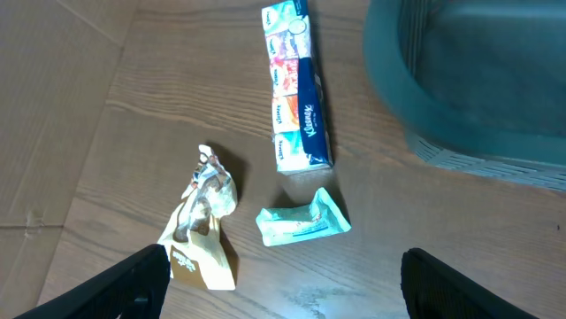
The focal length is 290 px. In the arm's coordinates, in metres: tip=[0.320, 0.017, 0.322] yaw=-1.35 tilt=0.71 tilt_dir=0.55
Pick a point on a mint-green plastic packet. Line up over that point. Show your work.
Mint-green plastic packet: at (289, 225)
Going straight down, the gripper lands at: (344, 230)
Gap right in the picture ≈ -0.069 m
Gap up in the picture ≈ 0.006 m
Picture right, in the arm's axes = (cos(yaw), sin(yaw)) = (cos(-1.35), sin(-1.35)) = (0.219, -0.976)
Picture up, in the arm's axes = (-sin(yaw), cos(yaw)) = (0.976, 0.219)
Move = gap right × picture right + gap up × picture up = -0.069 × (0.219, -0.976) + 0.006 × (0.976, 0.219) = (-0.009, 0.069) m
New position = tip + move = (0.320, 0.017) + (-0.009, 0.069) = (0.311, 0.086) m
Length of the move = √((-0.009)² + 0.069²) = 0.070 m
Lined up before the move (within 0.02 m)? 0.070 ≥ 0.02, so no
